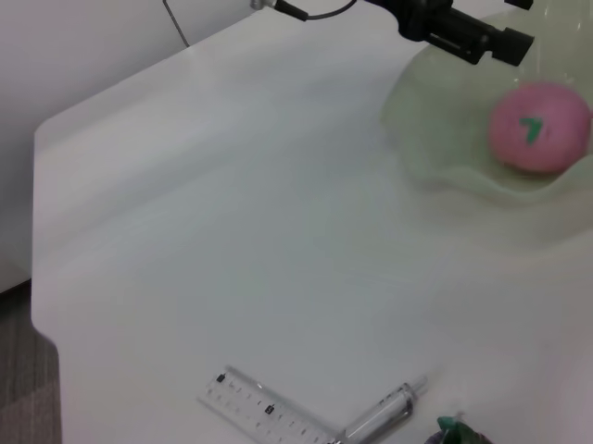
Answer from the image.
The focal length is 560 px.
For this photo, is pixel (420, 310) or pixel (552, 394) closer to the camera? Pixel (552, 394)
For this photo, is pixel (424, 262) or pixel (154, 92) closer to the camera? Pixel (424, 262)
For this photo, is pixel (508, 211) or pixel (299, 412) closer to the camera? Pixel (299, 412)
